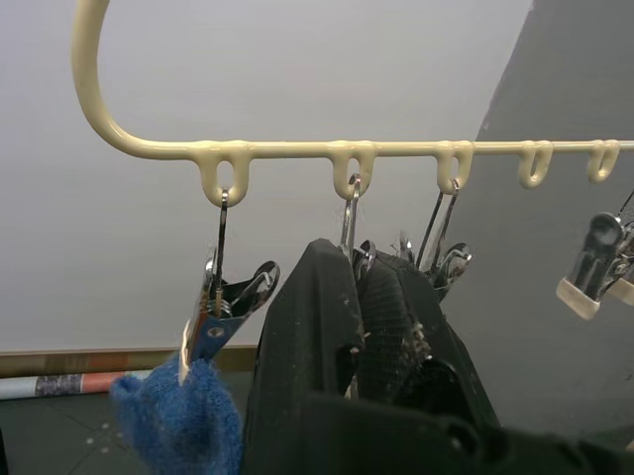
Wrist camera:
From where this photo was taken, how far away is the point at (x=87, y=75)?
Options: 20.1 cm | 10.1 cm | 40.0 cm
10.1 cm
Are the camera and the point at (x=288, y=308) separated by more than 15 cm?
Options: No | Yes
No
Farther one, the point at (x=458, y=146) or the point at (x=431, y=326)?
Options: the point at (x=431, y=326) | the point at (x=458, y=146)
the point at (x=458, y=146)
